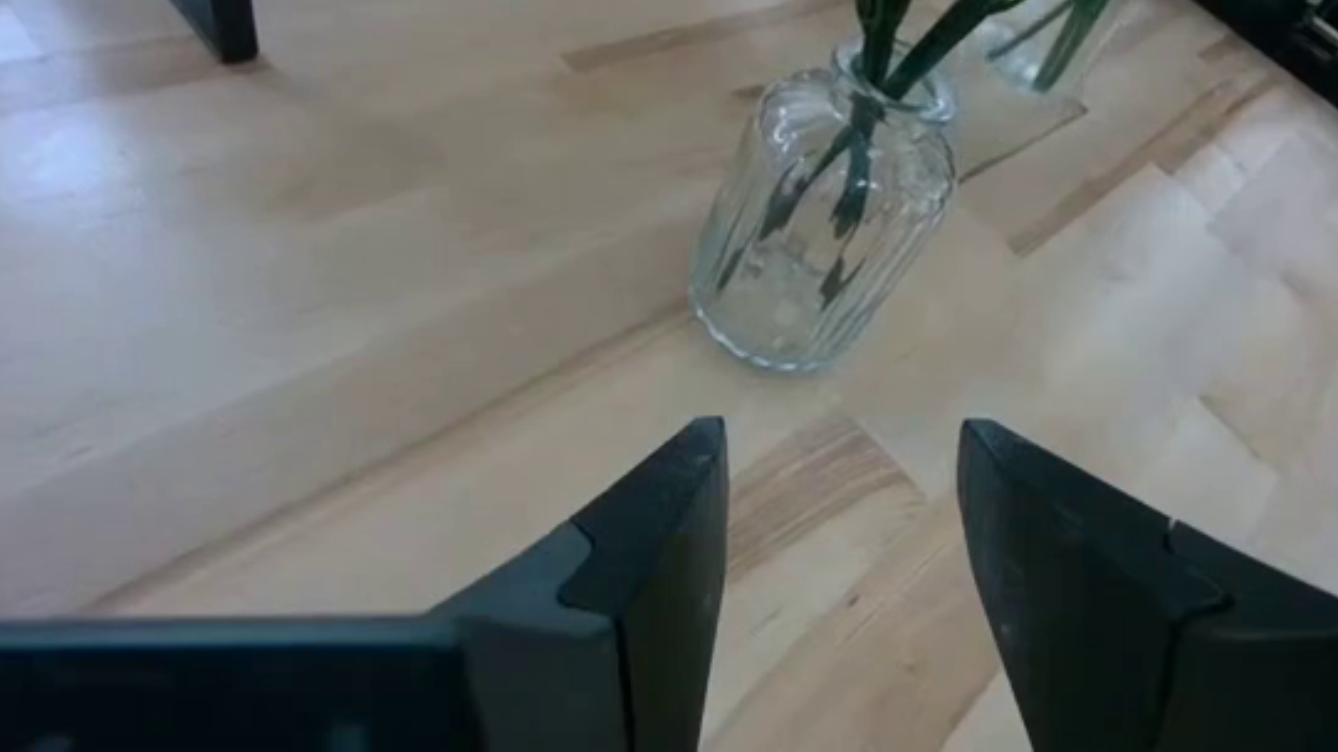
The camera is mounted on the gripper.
How wide does the hand have to open to take the vase seen at x=834, y=194?
Answer: 57 mm
Give me the range from the camera to the vase seen at x=834, y=194.
Answer: 206 mm
